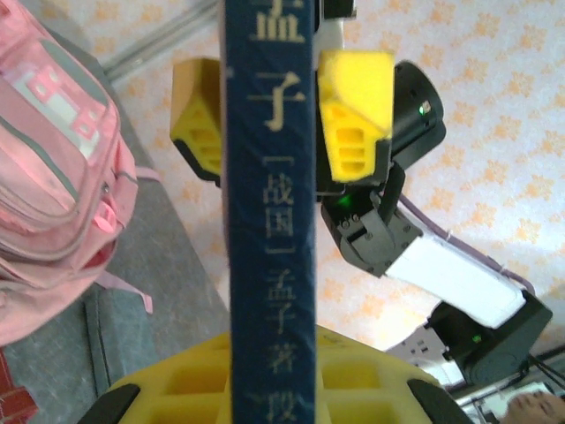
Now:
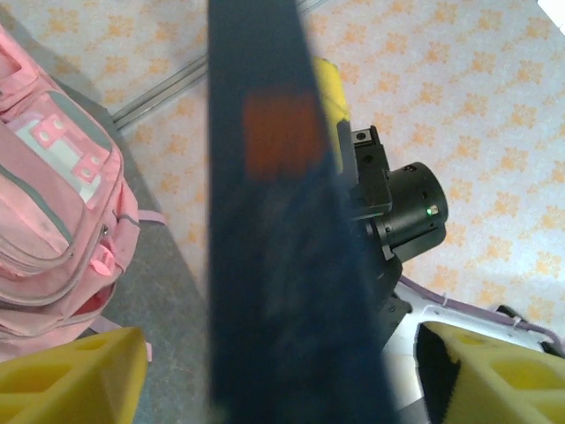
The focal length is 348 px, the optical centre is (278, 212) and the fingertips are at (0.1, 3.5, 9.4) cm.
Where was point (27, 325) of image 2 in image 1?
[42, 278]
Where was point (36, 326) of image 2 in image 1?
[50, 279]
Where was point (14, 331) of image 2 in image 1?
[30, 283]
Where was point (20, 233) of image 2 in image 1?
[30, 190]
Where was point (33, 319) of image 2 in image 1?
[47, 272]
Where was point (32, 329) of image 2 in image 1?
[46, 282]
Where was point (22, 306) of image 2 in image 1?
[35, 260]
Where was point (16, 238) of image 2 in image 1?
[26, 194]
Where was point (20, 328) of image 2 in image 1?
[35, 280]
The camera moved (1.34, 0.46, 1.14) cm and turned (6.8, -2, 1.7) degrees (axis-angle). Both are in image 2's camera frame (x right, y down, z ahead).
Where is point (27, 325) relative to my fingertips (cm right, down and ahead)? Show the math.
Same point in image 1: (42, 278)
Lens distortion: small
Corrected for the turn = (42, 278) rotated by (-6.8, 2, -1.7) degrees = (55, 327)
Parallax in x = 55 - 27 = 28 px
Pixels from centre = 55 - 278 = -223 px
Depth = (focal length * move right - pixels from centre * move ahead) / parallax = (348 * 1.34 - (-223) * 1.14) / 28 = (466.32 - (-254.22)) / 28 = 720.54 / 28 = 25.7 cm
Right of the camera ~ -18.7 cm
Down from the camera ~ 8.4 cm
Offset = (right, down, depth) - fingertips = (-18.7, 8.4, 25.7) - (0.1, 3.5, 9.4) = (-18.8, 4.9, 16.3) cm
Between the fingers? no
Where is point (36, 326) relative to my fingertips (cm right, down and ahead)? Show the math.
Same point in image 1: (50, 279)
Lens distortion: small
Corrected for the turn = (50, 279) rotated by (-6.8, 2, -1.7) degrees = (63, 328)
Parallax in x = 63 - 36 = 27 px
Pixels from centre = 63 - 278 = -215 px
Depth = (focal length * move right - pixels from centre * move ahead) / parallax = (348 * 1.34 - (-215) * 1.14) / 27 = (466.32 - (-245.1)) / 27 = 711.42 / 27 = 26.3 cm
Right of the camera ~ -18.5 cm
Down from the camera ~ 8.7 cm
Offset = (right, down, depth) - fingertips = (-18.5, 8.7, 26.3) - (0.1, 3.5, 9.4) = (-18.6, 5.2, 16.9) cm
Between the fingers? no
